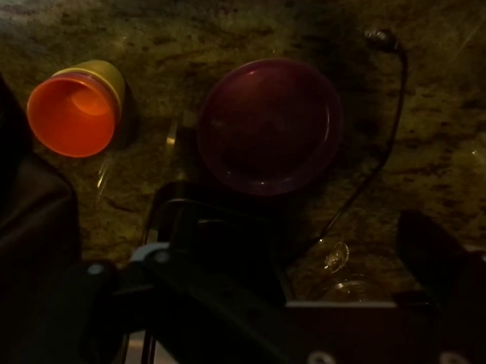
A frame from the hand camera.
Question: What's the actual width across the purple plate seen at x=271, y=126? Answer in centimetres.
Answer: 19.0 centimetres

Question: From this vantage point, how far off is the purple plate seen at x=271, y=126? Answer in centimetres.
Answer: 48.9 centimetres

